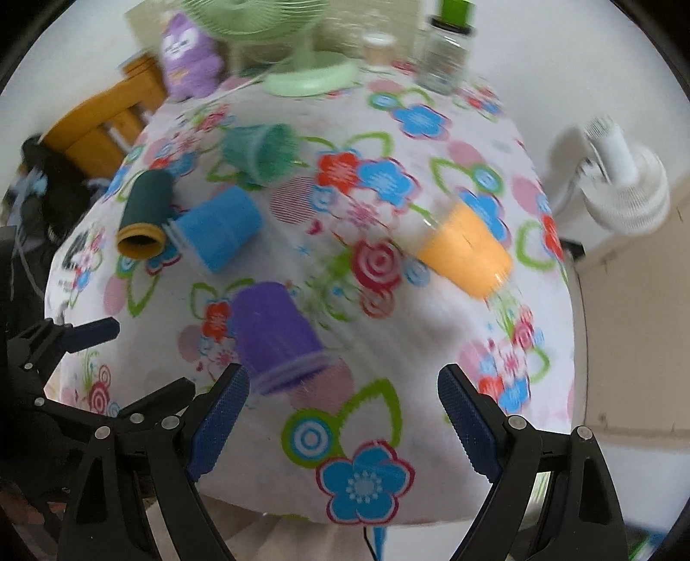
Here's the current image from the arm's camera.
Operator: Distance of the spot at x=278, y=378 from the lens? Use a full sentence.
Robot: Seen from the camera, the spot at x=278, y=378 lies at a depth of 15.6 centimetres.
Operator: What's the range from the camera to the spot at x=384, y=386? Use a full sentence.
Robot: The distance between the lens and the spot at x=384, y=386 is 22.0 centimetres.
Operator: Pick the nearer of the spot at x=211, y=96 and the spot at x=355, y=477. Use a full sentence.
Robot: Comparing how far the spot at x=211, y=96 and the spot at x=355, y=477 are from the camera, the nearer is the spot at x=355, y=477.
Operator: Depth to the spot at x=528, y=118, please. Use a full sentence.
Robot: The spot at x=528, y=118 has a depth from the camera of 43.6 centimetres.
Operator: Given 8.1 centimetres, is the spot at x=179, y=237 nearer the camera than that? Reply YES or NO.
Robot: NO
Operator: Now find how far the spot at x=384, y=386 is from the spot at x=355, y=477. Use a full sentence.
Robot: The straight-line distance between the spot at x=355, y=477 and the spot at x=384, y=386 is 9.1 centimetres.
Operator: How far into the scene is the spot at x=359, y=358, counting from the camera? Use a full sentence.
Robot: From the lens, the spot at x=359, y=358 is about 22.8 centimetres away.
